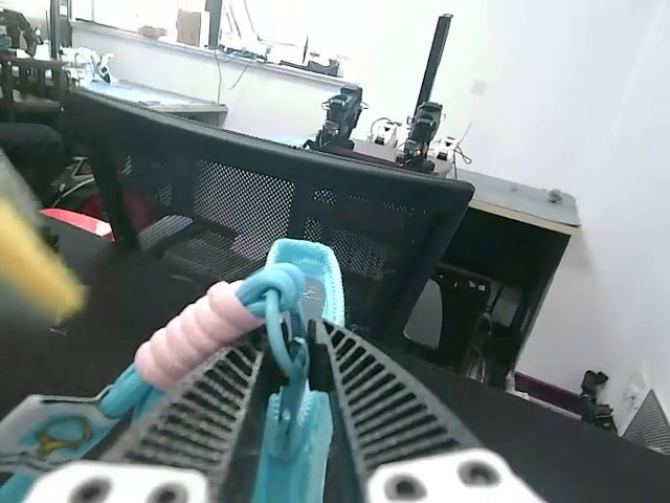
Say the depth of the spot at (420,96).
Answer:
1.42 meters
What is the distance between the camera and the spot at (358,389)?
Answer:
0.10 meters
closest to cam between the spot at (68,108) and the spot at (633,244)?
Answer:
the spot at (68,108)
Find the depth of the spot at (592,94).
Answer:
1.50 meters
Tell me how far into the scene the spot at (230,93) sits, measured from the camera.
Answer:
2.10 meters
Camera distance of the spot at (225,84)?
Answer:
2.10 meters
